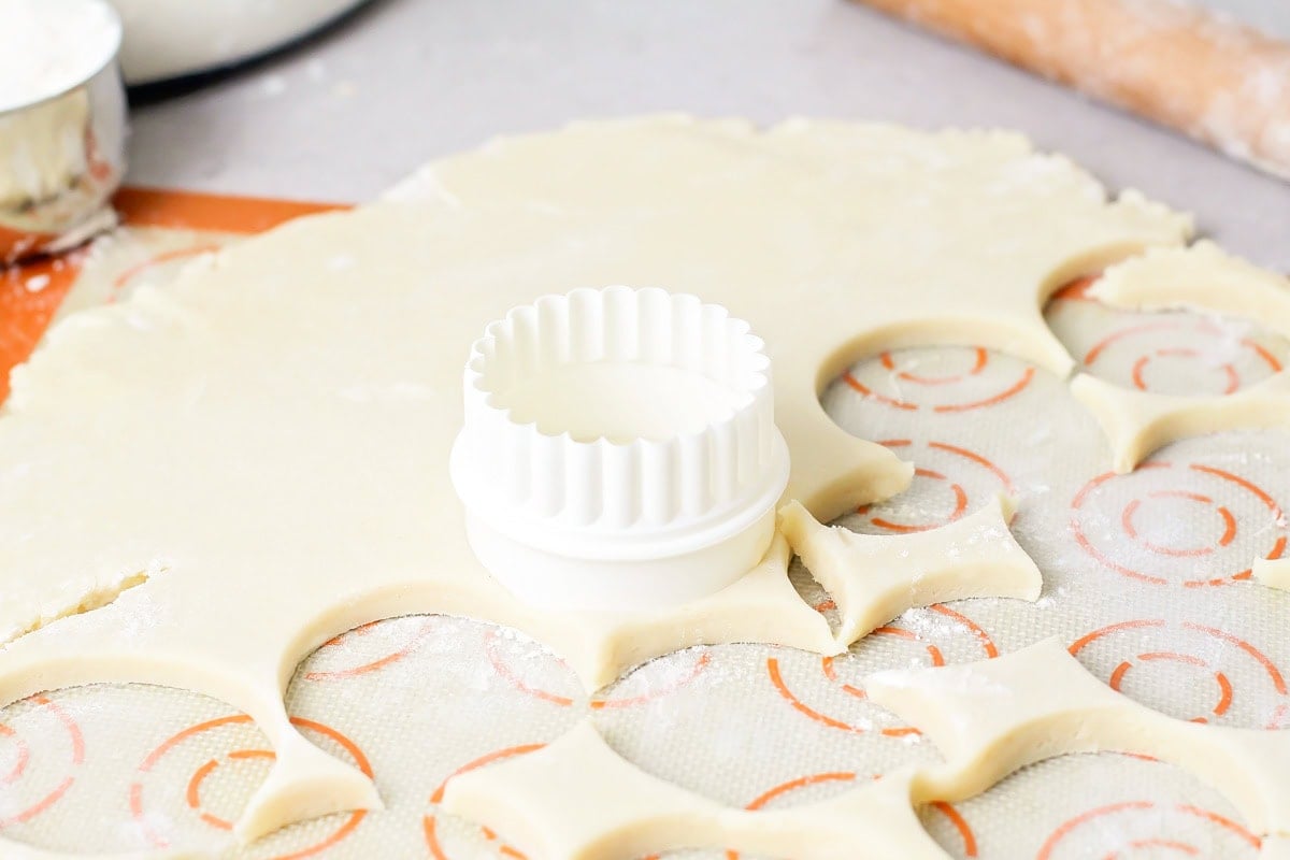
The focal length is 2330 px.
Does the white fluted cookie cutter fit in 9.7 centimeters of space side to side?
a) No
b) Yes
b) Yes

